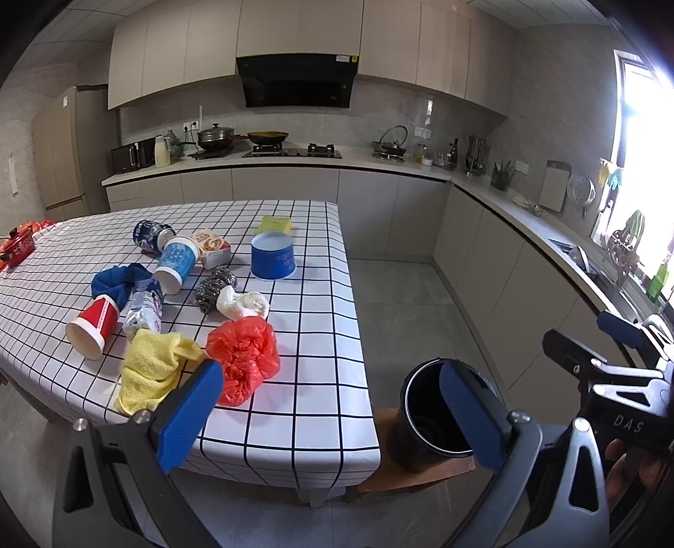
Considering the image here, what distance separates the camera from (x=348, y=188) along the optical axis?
5.603ft

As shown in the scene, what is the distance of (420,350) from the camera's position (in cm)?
138.2

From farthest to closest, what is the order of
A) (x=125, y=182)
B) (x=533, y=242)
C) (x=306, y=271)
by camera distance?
(x=125, y=182), (x=533, y=242), (x=306, y=271)

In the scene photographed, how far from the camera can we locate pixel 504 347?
3.746 ft

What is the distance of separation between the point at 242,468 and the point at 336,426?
109 mm

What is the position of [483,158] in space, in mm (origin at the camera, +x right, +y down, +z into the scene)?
(1420, -1189, 1849)

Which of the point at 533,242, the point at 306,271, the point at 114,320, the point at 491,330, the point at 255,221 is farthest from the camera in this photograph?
the point at 491,330

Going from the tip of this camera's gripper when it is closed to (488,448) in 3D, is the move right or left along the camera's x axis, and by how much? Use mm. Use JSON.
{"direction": "right", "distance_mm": 53}

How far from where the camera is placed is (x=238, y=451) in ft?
0.633

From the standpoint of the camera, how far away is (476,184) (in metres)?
1.620

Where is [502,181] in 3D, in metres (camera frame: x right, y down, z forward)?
(1.395, -0.852, 1.604)

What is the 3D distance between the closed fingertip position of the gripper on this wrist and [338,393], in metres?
0.148

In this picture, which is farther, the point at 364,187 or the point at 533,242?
the point at 364,187

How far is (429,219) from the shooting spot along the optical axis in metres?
1.866

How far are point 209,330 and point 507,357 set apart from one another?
1398 mm

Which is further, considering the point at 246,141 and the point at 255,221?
the point at 246,141

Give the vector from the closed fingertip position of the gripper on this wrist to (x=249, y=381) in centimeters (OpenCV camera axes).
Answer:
(-7.6, 5.4, 9.6)

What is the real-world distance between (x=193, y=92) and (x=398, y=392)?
2729mm

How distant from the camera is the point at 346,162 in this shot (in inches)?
63.18

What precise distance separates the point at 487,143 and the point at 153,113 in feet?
10.310

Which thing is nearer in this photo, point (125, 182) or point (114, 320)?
point (114, 320)

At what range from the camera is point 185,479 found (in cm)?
73.1

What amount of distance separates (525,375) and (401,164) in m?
1.651

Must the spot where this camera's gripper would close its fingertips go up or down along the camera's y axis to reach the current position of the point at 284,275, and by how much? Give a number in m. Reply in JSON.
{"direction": "up", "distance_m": 0.054}

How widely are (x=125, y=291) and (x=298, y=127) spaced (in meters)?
2.045

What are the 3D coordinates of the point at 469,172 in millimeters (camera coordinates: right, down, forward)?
(1289, -1056, 1941)

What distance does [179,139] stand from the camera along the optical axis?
1.804m
